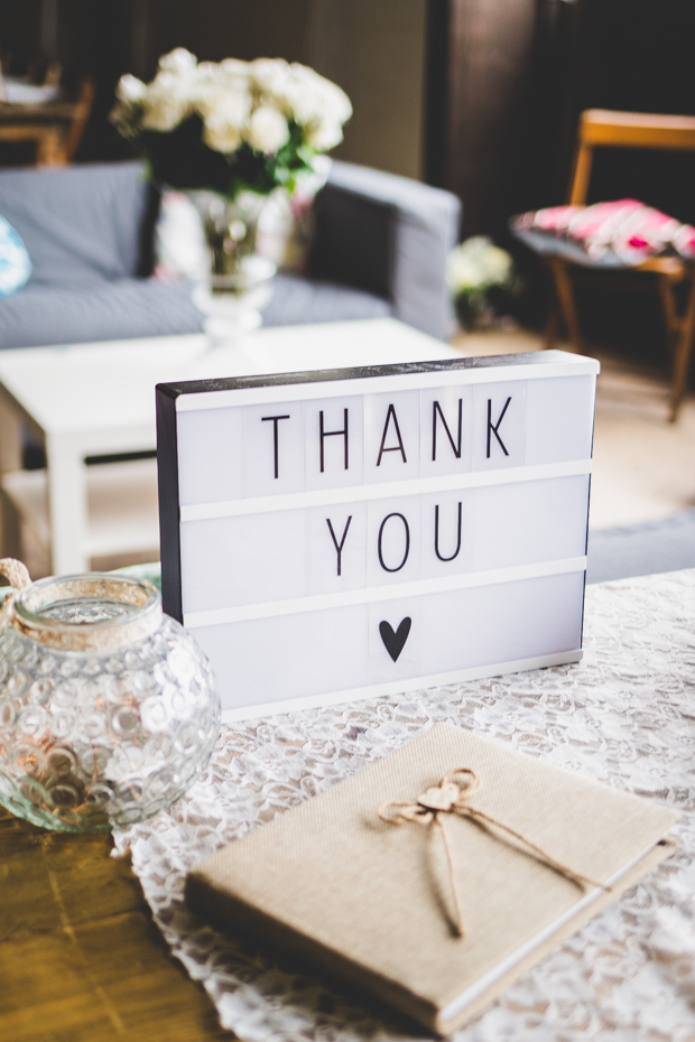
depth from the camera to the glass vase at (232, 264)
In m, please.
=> around 2.162 m
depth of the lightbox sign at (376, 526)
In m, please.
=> around 1.057 m
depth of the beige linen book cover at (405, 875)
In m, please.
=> around 0.928 m
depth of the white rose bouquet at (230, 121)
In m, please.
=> around 2.074 m
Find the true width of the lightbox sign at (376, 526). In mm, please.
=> around 271 mm
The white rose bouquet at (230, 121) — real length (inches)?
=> around 11.5 in
